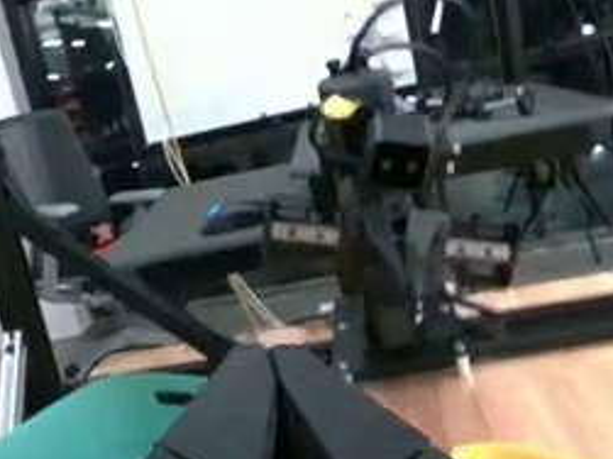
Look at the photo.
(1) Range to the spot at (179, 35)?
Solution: around 3393 mm
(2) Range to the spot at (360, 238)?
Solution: around 559 mm
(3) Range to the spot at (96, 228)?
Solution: around 3135 mm
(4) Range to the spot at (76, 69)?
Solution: around 3775 mm
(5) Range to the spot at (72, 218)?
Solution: around 2900 mm
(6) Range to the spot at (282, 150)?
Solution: around 3532 mm
